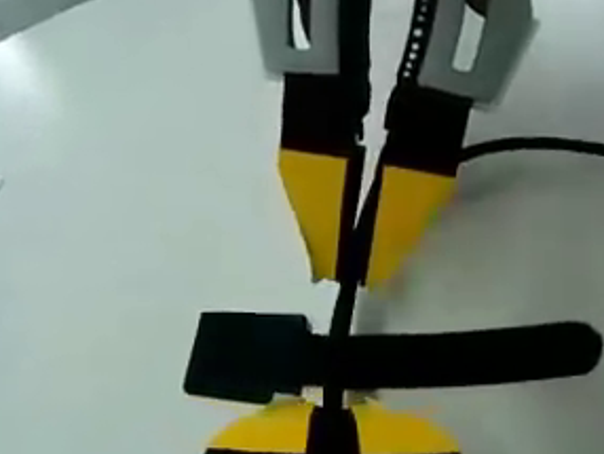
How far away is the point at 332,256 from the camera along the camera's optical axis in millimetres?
136

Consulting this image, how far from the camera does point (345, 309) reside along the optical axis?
0.470 ft

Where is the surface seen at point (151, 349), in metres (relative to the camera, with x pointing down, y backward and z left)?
(0.051, -0.171, 0.062)

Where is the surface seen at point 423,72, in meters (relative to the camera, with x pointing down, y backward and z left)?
(-0.039, -0.105, -0.031)

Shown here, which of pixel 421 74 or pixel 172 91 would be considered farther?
pixel 172 91

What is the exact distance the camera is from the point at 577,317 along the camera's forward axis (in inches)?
5.27

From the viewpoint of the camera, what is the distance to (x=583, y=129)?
18.7 centimetres

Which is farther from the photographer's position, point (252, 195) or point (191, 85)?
point (191, 85)

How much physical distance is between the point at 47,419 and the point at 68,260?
0.089m

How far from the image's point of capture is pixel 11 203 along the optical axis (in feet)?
0.881

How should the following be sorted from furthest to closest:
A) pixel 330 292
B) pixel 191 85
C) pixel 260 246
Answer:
1. pixel 191 85
2. pixel 260 246
3. pixel 330 292

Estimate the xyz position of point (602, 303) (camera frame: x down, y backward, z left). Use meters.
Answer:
(0.030, -0.134, -0.109)

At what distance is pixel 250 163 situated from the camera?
228mm

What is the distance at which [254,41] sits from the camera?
32.4cm

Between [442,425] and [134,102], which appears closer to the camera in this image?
[442,425]

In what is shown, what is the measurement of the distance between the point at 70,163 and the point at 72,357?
155 millimetres

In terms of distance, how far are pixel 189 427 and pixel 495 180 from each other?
16.0cm

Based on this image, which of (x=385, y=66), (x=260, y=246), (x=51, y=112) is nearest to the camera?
(x=260, y=246)

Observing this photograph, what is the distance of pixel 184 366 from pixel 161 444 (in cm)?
3.3

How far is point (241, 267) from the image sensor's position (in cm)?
18.7

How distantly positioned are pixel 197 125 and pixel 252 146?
5.0 cm

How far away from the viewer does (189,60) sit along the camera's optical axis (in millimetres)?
330
